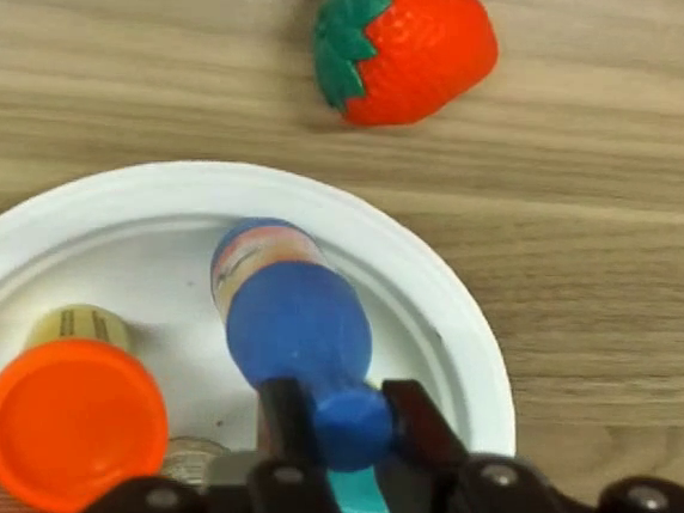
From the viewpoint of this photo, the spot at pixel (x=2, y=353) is 26.9 centimeters away.
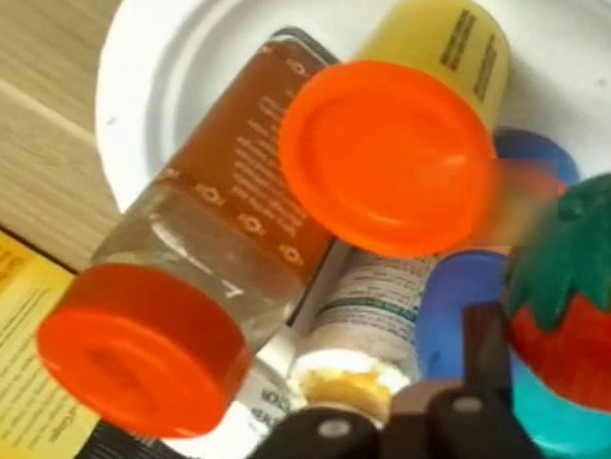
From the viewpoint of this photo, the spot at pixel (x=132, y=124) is 28.2 centimeters away.
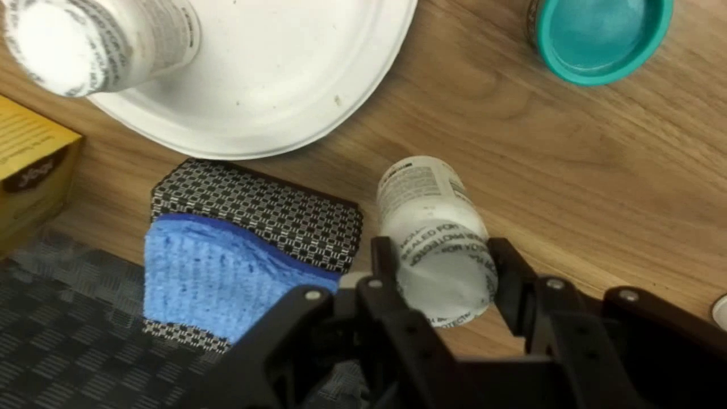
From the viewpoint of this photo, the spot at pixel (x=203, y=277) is 21.8 centimeters away.
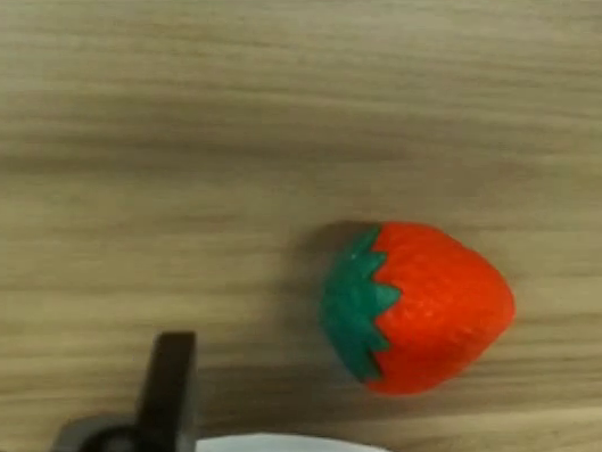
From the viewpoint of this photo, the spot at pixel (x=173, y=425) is 12.3 centimeters away.
